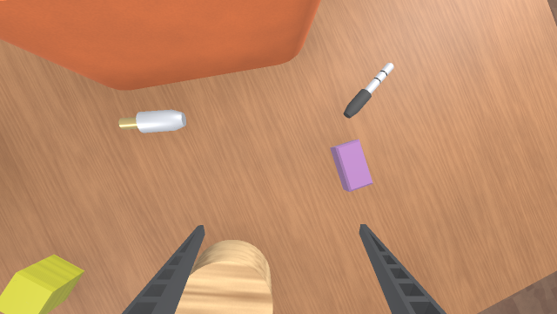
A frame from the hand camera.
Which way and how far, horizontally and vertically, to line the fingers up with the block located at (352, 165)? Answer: That's 51 mm right and 30 mm up.
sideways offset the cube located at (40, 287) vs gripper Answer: Estimate: 146 mm left.
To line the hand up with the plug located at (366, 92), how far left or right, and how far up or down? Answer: Just 63 mm right and 77 mm up.
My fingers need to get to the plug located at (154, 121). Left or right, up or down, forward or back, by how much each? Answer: Move 85 mm left, 62 mm up and 32 mm forward.
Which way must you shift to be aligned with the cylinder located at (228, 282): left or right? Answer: Easy: left.
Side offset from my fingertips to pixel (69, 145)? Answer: 151 mm left, more or less.
